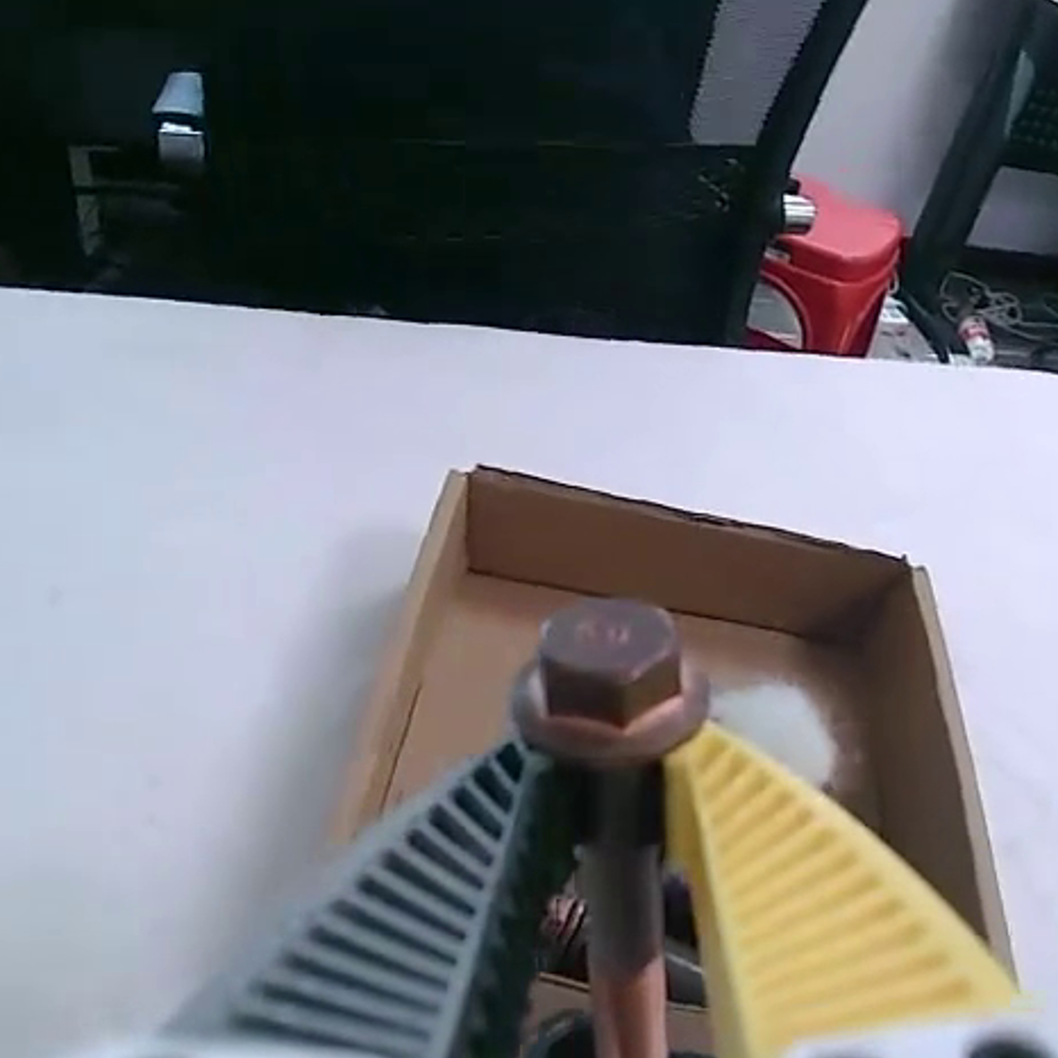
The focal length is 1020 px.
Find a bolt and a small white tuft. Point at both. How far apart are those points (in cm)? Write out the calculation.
Bolt: at (609, 655), depth ≈ 11.5 cm
Small white tuft: at (770, 716), depth ≈ 34.3 cm
Gap in the image plane ≈ 6.5 cm
Depth gap = 34.3 - 11.5 = 22.8 cm
Total distance = √(gap in the image plane² + depth gap²) = √(6.5² + 22.8²) = 23.7 cm
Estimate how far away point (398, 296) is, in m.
0.934
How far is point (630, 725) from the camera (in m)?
0.116
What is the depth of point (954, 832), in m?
0.279
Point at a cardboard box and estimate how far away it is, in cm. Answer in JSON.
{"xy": [836, 620], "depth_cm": 36.9}
